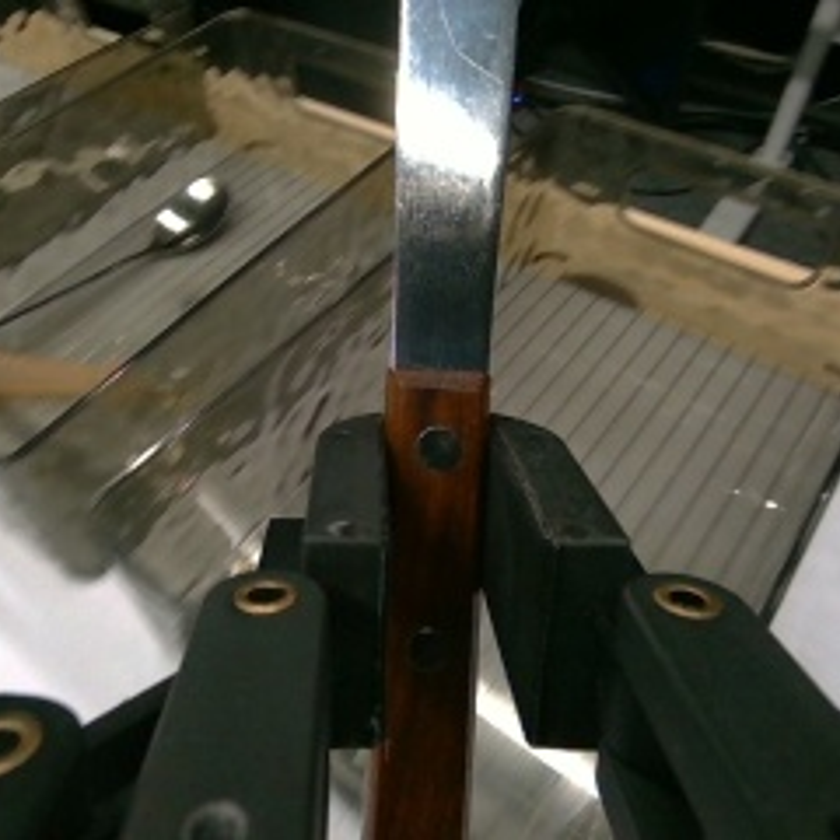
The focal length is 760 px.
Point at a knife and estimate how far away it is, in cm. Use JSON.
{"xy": [453, 264], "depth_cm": 9.0}
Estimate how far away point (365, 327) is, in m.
0.273
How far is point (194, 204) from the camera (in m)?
0.379
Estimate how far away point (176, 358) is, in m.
0.252
